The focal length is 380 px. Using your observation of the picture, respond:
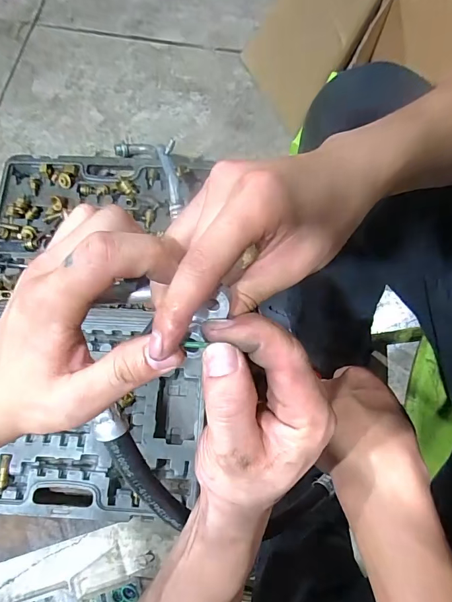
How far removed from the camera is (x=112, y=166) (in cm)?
87.9

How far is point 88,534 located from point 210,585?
19.27 inches

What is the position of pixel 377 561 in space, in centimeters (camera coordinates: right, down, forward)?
(8.3, 14.5, 18.7)

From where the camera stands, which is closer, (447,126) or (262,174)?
(262,174)

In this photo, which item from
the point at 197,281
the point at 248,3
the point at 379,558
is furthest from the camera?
the point at 248,3

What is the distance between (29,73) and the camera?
41.21 inches

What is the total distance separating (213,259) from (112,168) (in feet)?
2.608

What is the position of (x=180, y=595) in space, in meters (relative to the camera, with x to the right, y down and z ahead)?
(-0.031, 0.202, 0.224)

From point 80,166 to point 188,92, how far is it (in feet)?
1.081

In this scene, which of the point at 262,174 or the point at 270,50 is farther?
the point at 270,50

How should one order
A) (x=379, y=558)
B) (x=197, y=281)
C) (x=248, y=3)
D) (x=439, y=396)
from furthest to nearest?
1. (x=248, y=3)
2. (x=439, y=396)
3. (x=379, y=558)
4. (x=197, y=281)

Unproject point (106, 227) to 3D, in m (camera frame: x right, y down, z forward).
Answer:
(-0.062, -0.033, 0.206)

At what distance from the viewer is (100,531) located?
58.5cm

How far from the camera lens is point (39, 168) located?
0.851 meters

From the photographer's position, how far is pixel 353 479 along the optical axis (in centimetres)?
21.4

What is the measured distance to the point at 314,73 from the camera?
0.797 metres

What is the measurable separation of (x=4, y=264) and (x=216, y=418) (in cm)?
75.4

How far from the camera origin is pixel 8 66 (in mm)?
1050

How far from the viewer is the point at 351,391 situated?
27.2 centimetres

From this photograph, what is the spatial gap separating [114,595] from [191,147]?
91.6cm

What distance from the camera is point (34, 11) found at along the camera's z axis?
3.812ft

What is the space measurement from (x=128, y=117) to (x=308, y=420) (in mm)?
968
